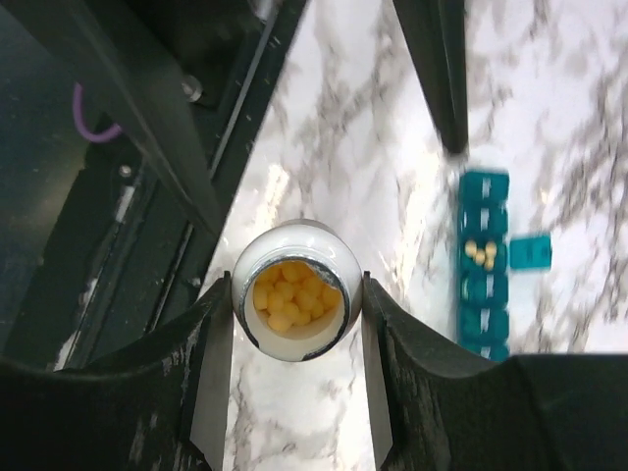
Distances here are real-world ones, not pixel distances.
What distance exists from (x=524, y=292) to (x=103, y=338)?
38.6 centimetres

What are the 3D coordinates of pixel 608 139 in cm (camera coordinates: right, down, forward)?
(27.3, -9.1, 35.5)

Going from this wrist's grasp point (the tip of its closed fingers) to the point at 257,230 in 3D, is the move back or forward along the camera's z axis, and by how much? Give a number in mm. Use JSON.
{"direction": "forward", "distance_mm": 213}

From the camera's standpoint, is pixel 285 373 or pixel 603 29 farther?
pixel 603 29

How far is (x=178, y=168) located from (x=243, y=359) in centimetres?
26.0

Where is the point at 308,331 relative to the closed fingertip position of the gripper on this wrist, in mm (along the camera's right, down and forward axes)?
(3, 11, -23)

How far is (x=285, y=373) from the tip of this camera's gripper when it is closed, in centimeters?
21.8

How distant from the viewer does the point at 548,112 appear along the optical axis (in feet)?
1.190

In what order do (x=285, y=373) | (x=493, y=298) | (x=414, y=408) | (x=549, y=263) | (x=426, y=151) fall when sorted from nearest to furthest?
(x=414, y=408), (x=549, y=263), (x=493, y=298), (x=285, y=373), (x=426, y=151)

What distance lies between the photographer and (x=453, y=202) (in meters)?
0.355

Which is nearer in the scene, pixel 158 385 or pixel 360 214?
pixel 158 385

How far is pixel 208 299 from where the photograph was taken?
0.390ft

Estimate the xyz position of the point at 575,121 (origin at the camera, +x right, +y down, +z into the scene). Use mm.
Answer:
(245, -110, 360)

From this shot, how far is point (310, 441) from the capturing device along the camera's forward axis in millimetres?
331

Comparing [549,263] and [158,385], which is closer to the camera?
[158,385]

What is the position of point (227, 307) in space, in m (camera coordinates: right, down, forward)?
(-0.026, 0.020, 0.113)

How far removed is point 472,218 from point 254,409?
252 millimetres

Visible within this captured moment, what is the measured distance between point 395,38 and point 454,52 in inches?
12.38

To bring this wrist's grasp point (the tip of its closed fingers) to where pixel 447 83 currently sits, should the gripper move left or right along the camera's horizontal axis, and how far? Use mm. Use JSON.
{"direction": "right", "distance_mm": 45}

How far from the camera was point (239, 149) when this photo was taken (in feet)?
1.235

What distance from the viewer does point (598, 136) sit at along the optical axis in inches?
14.03

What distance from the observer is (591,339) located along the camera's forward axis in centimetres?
33.0

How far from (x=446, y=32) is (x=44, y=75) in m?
0.448

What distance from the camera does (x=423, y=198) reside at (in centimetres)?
35.7

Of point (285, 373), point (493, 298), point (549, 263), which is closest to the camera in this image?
point (549, 263)

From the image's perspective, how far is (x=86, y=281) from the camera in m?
0.362

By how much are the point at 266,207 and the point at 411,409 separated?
1.026 feet
